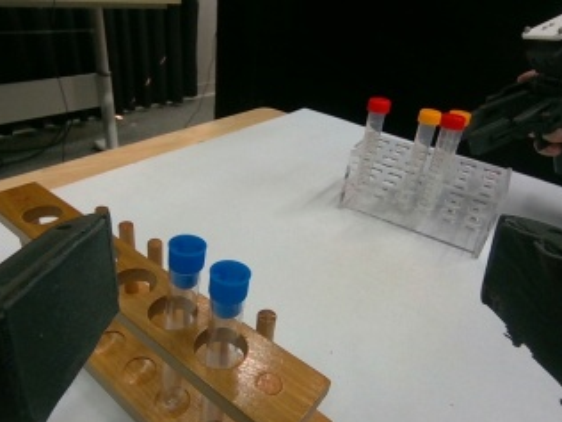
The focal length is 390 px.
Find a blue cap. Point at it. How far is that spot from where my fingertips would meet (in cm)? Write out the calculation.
Where the fingertips would meet: pixel (295, 240), depth ≈ 11.4 cm
Blue cap: pixel (230, 271), depth ≈ 15.6 cm
Ahead = object depth - fingertip depth = 15.6 - 11.4 = 4.2 cm
Right of the fingertips ≈ -2.3 cm
Down from the fingertips ≈ 1.6 cm
Total distance = √(ahead² + right² + down²) = √(4.2² + (-2.3)² + 1.6²) = 5.0 cm
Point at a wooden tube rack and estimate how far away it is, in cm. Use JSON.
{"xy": [267, 392], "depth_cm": 15.0}
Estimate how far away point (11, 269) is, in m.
0.061
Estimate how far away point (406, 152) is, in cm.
43.4
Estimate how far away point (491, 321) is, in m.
0.315
